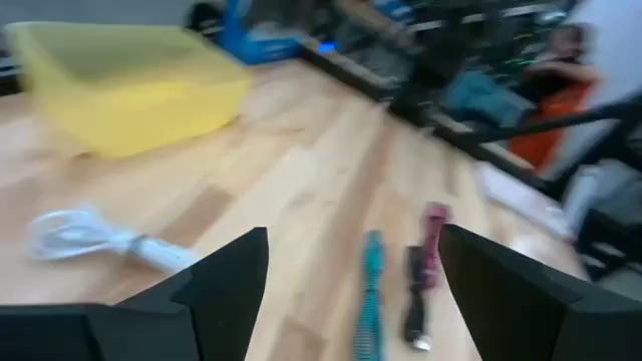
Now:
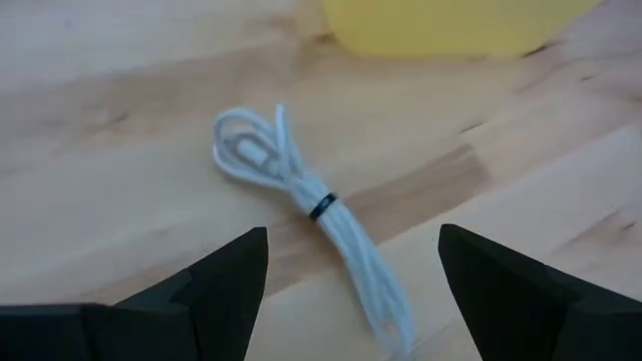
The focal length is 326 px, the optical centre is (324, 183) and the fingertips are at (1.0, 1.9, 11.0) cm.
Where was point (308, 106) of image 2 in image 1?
[97, 197]
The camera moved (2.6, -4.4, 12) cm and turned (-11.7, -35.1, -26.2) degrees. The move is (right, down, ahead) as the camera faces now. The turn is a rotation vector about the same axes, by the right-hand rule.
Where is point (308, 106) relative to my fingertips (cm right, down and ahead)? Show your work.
Match in image 1: (97, 197)
Lens distortion: small, but there's too little parallax to triangulate reliably
Depth by eye ≈ 17.7 cm
Right of the camera = (x - centre x) * depth / focal length = (308 - 324) * 17.7 / 326 = -0.9 cm
Down from the camera = (y - centre y) * depth / focal length = (106 - 183) * 17.7 / 326 = -4.2 cm
Offset = (right, down, depth) - fingertips = (-0.9, -4.2, 17.7) - (1.0, 1.9, 11.0) = (-1.9, -6.1, 6.7) cm
Is that point where the fingertips would close? no
